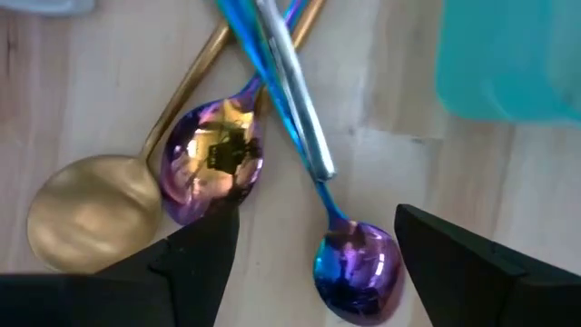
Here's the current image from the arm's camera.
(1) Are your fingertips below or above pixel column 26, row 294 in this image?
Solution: The fingertips appear above pixel column 26, row 294 in the image.
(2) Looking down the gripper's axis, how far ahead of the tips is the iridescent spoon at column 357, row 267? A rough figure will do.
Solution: 1 centimeter along the approach axis.
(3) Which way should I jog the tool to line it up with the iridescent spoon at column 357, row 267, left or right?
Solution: For the iridescent spoon at column 357, row 267, it's right.
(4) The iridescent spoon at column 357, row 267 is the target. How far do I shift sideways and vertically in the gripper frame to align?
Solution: You'd move 1.8 cm right and 3.2 cm down.
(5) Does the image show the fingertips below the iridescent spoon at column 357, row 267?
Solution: No.
